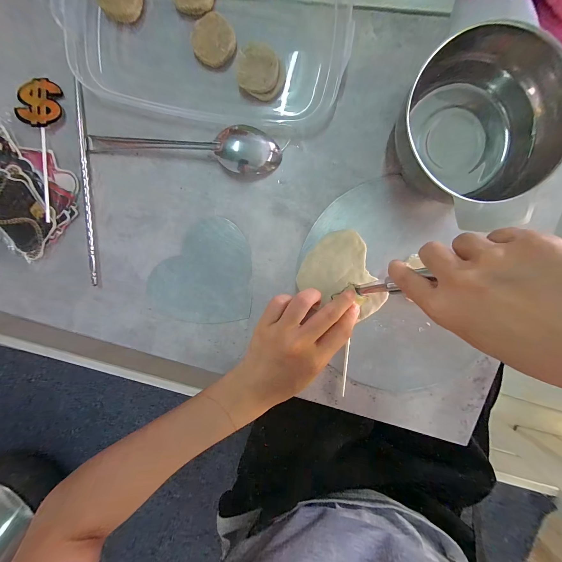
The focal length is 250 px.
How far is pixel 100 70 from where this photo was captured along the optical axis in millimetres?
222

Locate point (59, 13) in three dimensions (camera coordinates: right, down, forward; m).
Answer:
(-0.185, -0.222, 0.206)

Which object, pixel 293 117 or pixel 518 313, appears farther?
pixel 293 117

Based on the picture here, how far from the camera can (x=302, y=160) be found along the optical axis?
0.234 m

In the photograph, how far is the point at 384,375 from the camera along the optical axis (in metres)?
0.255

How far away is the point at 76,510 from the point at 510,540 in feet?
2.413

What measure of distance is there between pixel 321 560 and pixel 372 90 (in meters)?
0.405

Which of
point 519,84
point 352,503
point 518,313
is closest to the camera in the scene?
point 518,313

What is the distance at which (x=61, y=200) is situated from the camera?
0.233 m

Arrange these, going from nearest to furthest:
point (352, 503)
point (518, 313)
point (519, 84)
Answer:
1. point (518, 313)
2. point (519, 84)
3. point (352, 503)

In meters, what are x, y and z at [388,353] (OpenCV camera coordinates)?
(0.110, 0.074, 0.253)

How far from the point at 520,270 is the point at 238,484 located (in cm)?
40.4

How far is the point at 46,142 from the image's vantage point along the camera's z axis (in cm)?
22.8

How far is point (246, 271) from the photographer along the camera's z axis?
244mm

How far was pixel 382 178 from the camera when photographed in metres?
0.234

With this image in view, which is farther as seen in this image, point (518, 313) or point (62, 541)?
point (62, 541)

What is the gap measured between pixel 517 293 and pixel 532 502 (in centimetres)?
66.0

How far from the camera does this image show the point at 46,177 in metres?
0.229

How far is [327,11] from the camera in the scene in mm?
219

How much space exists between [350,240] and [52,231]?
0.283m

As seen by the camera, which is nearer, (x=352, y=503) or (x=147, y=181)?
(x=147, y=181)

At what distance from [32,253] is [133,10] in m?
0.240

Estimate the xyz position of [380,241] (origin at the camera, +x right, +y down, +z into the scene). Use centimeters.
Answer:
(9.7, -3.8, 24.1)
